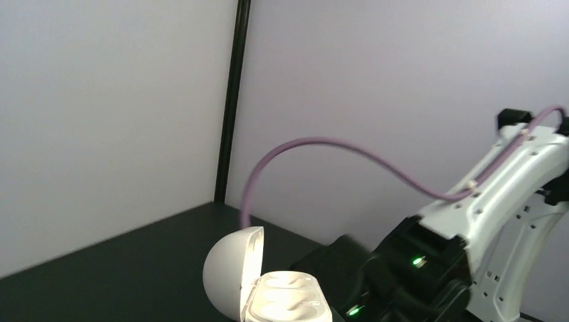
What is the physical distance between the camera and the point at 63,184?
596 millimetres

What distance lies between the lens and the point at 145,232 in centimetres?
74.5

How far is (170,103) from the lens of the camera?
2.536 feet

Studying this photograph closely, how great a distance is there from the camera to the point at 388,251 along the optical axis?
286 mm

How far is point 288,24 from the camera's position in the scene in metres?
0.853

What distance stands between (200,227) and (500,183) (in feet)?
2.370

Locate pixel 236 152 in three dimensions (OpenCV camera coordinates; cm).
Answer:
(-17.4, -3.7, 100.7)

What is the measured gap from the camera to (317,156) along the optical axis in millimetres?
871

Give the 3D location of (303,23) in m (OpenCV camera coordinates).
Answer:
(0.048, -0.401, 0.830)

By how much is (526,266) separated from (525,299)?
43.3 cm

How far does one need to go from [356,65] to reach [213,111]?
0.453 meters

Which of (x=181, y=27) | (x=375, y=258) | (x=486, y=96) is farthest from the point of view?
(x=181, y=27)

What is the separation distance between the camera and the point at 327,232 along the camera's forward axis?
2.918 ft

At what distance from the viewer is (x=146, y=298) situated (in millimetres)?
532

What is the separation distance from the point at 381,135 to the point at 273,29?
17.80 inches

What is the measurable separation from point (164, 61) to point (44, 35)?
248mm

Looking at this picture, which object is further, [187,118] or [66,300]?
[187,118]

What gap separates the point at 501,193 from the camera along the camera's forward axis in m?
0.284

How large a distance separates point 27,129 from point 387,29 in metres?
0.800

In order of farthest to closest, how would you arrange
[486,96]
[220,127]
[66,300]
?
1. [220,127]
2. [486,96]
3. [66,300]

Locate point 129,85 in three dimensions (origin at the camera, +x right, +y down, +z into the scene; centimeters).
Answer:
(-35.8, -17.8, 66.1)

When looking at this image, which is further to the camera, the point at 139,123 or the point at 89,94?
the point at 139,123
